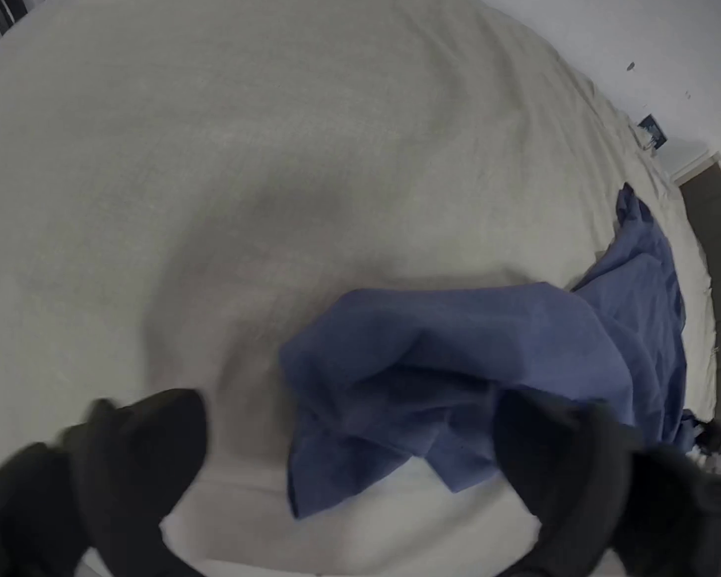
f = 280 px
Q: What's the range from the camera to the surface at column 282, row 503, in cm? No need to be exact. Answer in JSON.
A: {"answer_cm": 10}
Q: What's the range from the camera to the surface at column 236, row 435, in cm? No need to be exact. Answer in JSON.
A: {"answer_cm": 10}
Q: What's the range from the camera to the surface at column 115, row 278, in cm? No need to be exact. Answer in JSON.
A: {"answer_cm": 10}
